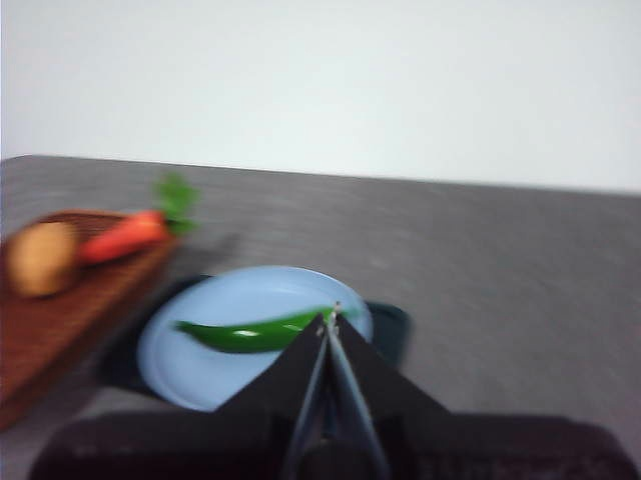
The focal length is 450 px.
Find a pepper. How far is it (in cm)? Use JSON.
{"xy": [267, 335], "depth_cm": 41.0}
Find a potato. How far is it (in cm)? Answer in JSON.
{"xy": [43, 252], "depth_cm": 46.5}
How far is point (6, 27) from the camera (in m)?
0.787
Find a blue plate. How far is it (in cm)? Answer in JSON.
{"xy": [192, 375], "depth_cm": 40.0}
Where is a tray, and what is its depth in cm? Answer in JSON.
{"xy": [83, 312], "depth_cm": 39.2}
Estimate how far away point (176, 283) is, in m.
0.529
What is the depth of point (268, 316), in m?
0.470
